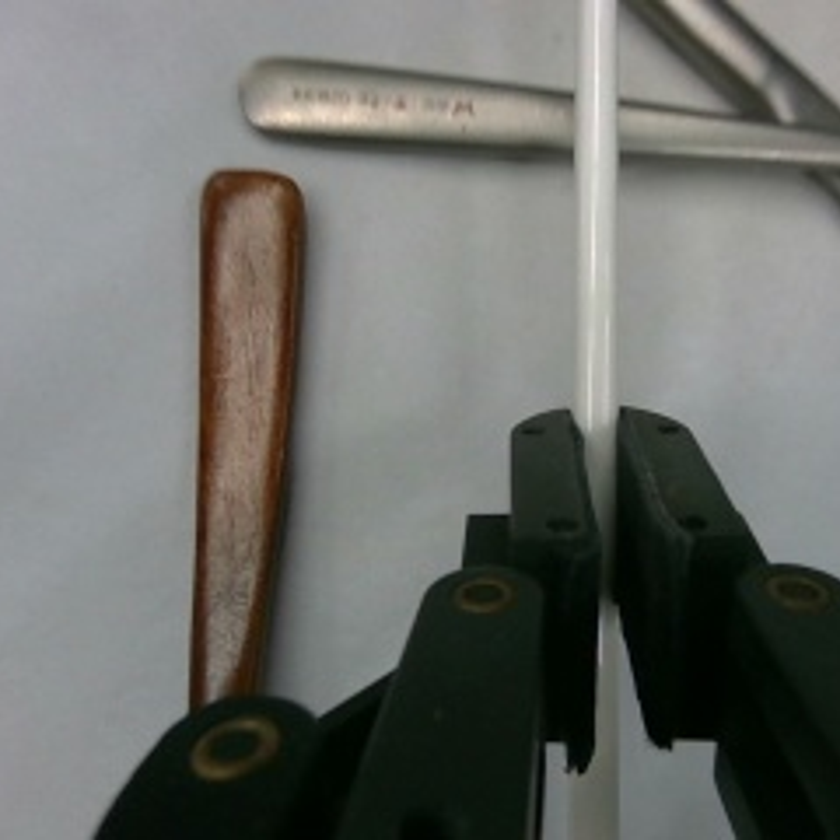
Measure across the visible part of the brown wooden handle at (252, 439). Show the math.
Physical span ~ 1.3 cm
Opposite edges: (201, 438), (285, 441)
Span in the image = sqrt((285 - 201)**2 + (441 - 438)**2) = 84 px
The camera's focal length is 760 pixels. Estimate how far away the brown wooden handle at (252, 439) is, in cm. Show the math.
Depth = focal length * physical span / span in the image = 760 * 1.3 / 84 = 11.8 cm
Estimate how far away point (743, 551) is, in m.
0.073
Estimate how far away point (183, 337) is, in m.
0.124
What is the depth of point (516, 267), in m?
0.129
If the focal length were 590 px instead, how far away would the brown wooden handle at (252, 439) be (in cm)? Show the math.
Depth = focal length * physical span / span in the image = 590 * 1.3 / 84 = 9.1 cm
